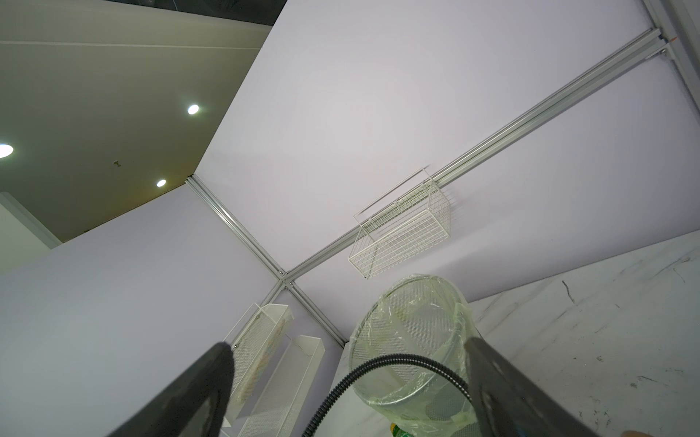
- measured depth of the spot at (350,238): 84 centimetres
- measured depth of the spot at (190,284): 84 centimetres
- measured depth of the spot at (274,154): 80 centimetres
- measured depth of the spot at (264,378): 83 centimetres
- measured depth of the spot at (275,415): 80 centimetres
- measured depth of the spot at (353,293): 98 centimetres
